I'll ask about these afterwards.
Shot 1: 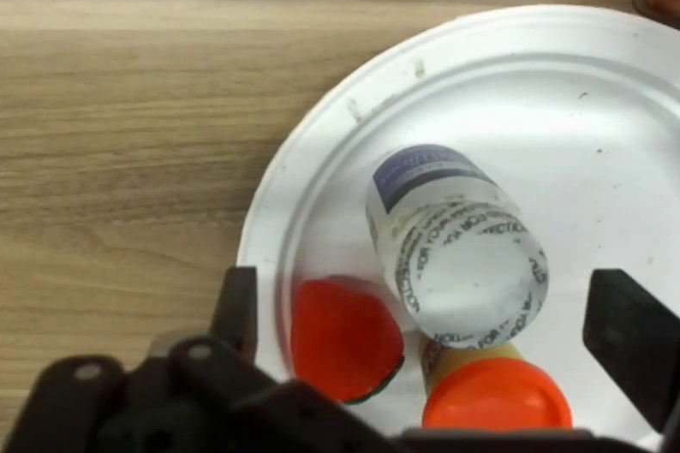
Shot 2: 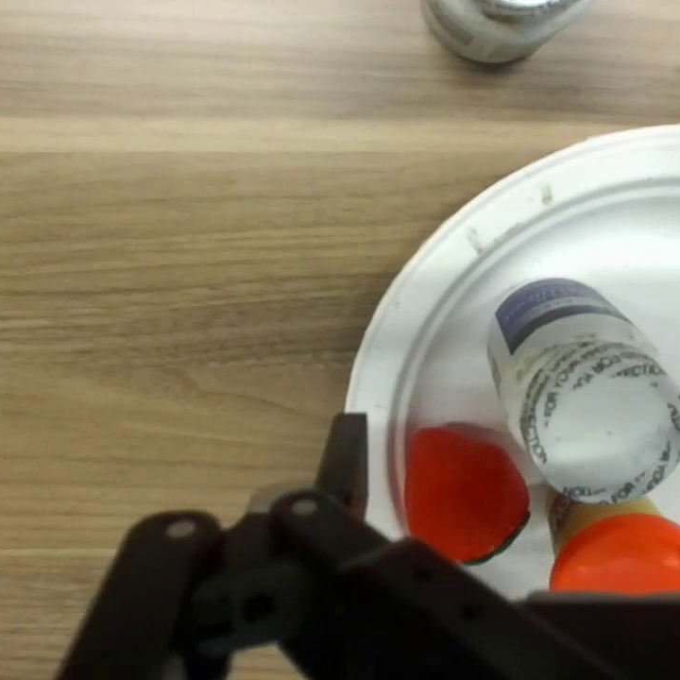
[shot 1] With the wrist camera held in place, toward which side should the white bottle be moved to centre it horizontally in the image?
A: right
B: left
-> B
